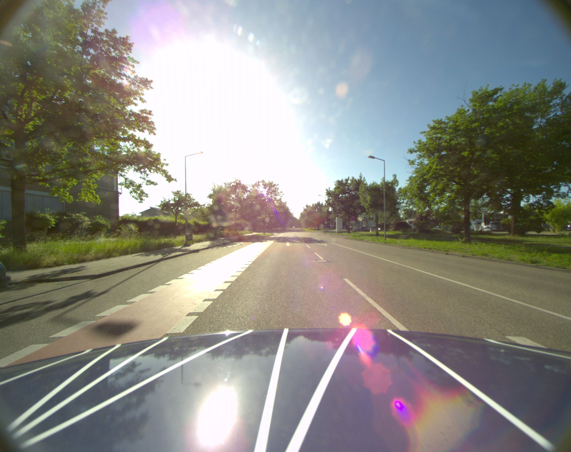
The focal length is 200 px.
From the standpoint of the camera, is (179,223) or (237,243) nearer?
(237,243)

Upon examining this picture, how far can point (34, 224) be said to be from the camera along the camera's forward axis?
13.2m

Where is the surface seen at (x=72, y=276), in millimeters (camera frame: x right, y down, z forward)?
(-7737, 1745, 7240)

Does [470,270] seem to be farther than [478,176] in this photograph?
No

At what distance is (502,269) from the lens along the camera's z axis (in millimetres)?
8232

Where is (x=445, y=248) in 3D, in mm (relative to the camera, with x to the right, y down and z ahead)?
(10381, 1337, 13136)

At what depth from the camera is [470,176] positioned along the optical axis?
13.7 metres

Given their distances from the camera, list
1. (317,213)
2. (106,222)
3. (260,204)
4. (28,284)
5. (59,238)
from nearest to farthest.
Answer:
(28,284) → (59,238) → (106,222) → (260,204) → (317,213)

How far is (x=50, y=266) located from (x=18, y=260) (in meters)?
0.95

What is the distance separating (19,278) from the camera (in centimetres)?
681

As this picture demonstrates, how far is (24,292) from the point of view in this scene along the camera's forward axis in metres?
5.75

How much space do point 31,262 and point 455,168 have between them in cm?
2122

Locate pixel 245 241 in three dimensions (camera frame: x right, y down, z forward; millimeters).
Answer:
(-5107, 1652, 25151)

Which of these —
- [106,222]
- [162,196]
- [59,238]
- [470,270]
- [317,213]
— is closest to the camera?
[470,270]

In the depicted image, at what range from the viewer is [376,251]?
14.1 metres

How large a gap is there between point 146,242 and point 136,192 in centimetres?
361

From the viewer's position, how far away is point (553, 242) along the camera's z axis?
49.4 feet

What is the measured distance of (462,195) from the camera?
11.8 meters

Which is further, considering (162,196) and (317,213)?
(317,213)

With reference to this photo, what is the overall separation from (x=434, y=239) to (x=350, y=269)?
58.9ft

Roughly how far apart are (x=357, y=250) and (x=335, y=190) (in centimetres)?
2149

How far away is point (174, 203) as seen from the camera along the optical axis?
20.4 m

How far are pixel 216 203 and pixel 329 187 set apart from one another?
21405 mm
